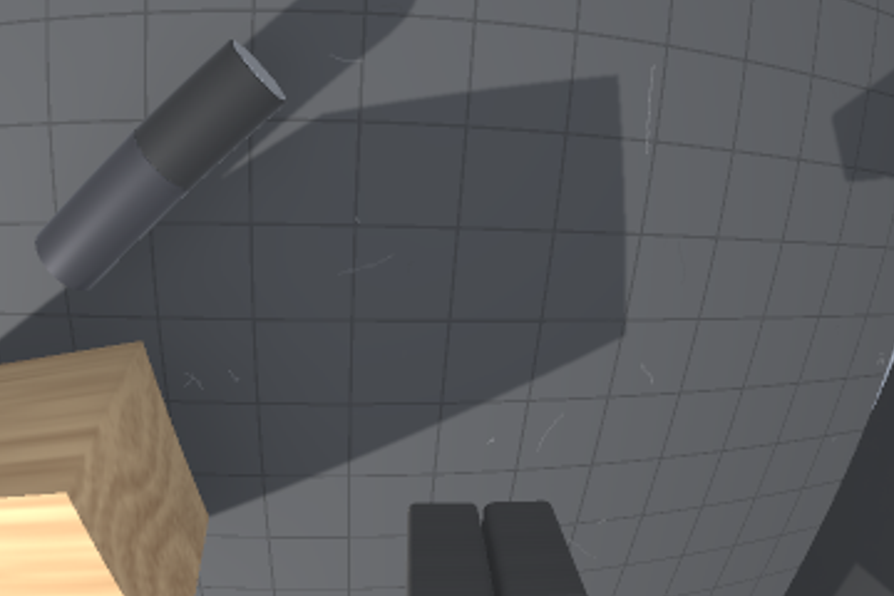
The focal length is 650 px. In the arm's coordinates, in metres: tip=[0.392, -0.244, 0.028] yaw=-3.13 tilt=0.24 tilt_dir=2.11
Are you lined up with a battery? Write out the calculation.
Battery: at (157, 165)
Spot straight below the gripper: (427, 380)
Offset right in the picture ≈ -0.045 m
Offset up in the picture ≈ 0.050 m
Picture right, in the arm's axes = (cos(yaw), sin(yaw)) = (cos(-3.13), sin(-3.13)) = (-1.000, -0.012)
Picture up, in the arm's axes = (-sin(yaw), cos(yaw)) = (0.012, -1.000)
Move = offset right × picture right + offset up × picture up = -0.045 × (-1.000, -0.012) + 0.050 × (0.012, -1.000) = (0.046, -0.049) m
Goal = tip + move = (0.392, -0.244) + (0.046, -0.049) = (0.438, -0.293) m
Length of the move = √(0.046² + (-0.049)²) = 0.067 m
Lined up (within 0.02 m)? 0.067 ≥ 0.02, so no
